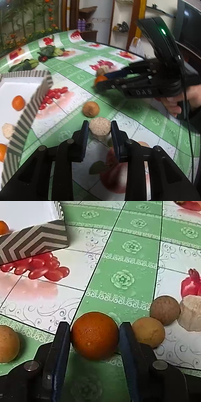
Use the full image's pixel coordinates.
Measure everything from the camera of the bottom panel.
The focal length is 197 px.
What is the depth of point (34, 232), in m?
0.19
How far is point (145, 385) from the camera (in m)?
0.07
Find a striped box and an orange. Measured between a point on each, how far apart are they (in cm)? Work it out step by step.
Striped box: pixel (26, 246), depth ≈ 19.6 cm
Orange: pixel (94, 336), depth ≈ 11.2 cm
Offset across the image ≈ 9.6 cm
Depth offset = 19.6 − 11.2 = 8.4 cm
Distance = √(offset across the image² + depth offset²) = √(9.6² + 8.4²) = 12.8 cm
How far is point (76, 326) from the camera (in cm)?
11.9
